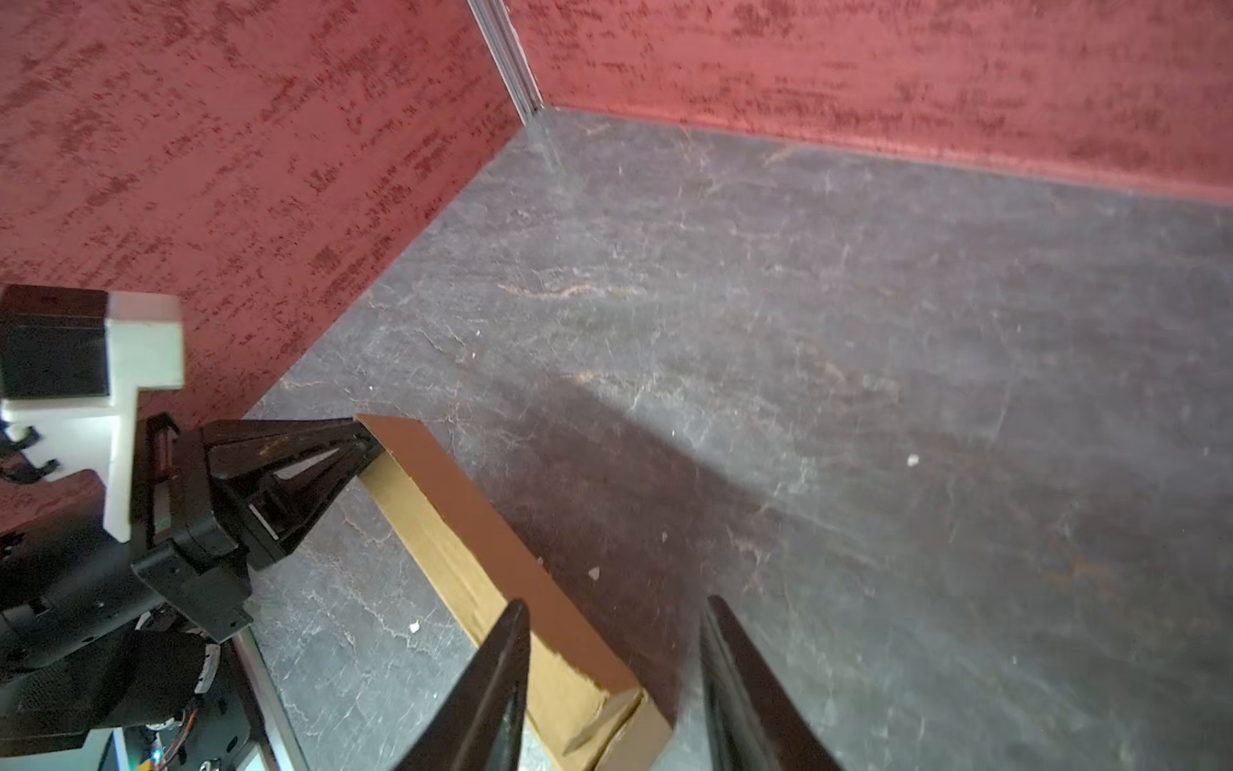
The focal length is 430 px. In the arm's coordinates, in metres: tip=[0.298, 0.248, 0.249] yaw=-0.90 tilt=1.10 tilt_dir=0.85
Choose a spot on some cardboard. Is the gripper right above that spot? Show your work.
Cardboard: at (601, 726)
Spot straight below the gripper: (724, 667)
Offset right in the picture ≈ -0.034 m
Offset up in the picture ≈ -0.022 m
Picture right, in the arm's axes = (cos(yaw), sin(yaw)) = (cos(-0.90), sin(-0.90)) = (0.622, -0.783)
Picture up, in the arm's axes = (-sin(yaw), cos(yaw)) = (0.783, 0.622)
Move = offset right · picture right + offset up · picture up = -0.034 · (0.622, -0.783) + (-0.022) · (0.783, 0.622) = (-0.038, 0.013) m
Target = tip + move = (0.298, 0.248) + (-0.038, 0.013) = (0.260, 0.261) m
Length of the move = √((-0.038)² + 0.013²) = 0.040 m
Lined up (within 0.02 m)? 0.040 ≥ 0.02, so no
